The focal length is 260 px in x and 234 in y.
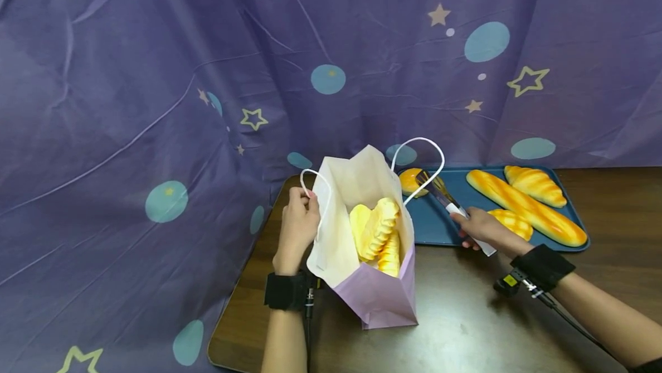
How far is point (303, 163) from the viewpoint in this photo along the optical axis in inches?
33.10

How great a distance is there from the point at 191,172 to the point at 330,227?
0.28 meters

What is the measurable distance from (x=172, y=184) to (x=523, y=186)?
731 mm

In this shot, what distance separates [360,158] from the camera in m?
0.54

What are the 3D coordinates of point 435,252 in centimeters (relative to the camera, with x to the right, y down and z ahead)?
(24.1, 16.7, 60.0)

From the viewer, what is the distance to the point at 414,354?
1.547 ft

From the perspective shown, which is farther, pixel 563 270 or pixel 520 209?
pixel 520 209

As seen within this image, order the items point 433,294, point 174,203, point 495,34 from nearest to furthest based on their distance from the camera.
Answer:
point 174,203
point 495,34
point 433,294

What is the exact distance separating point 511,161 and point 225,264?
769 millimetres

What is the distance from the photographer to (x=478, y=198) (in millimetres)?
646

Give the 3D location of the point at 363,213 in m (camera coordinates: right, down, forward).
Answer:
(0.077, 0.071, 0.608)

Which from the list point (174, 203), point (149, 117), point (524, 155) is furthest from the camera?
point (524, 155)

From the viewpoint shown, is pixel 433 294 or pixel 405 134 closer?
pixel 433 294

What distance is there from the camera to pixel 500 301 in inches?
19.58

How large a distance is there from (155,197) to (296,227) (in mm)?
205

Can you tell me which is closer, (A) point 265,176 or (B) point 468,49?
(B) point 468,49

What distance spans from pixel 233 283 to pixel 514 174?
0.76 m

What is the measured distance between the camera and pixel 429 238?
616 mm

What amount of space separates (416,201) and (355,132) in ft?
0.86

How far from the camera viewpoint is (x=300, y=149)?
78.9 cm

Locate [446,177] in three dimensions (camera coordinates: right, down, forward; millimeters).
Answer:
(327, -28, 739)

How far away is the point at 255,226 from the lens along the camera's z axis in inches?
27.30

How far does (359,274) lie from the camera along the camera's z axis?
1.214 ft
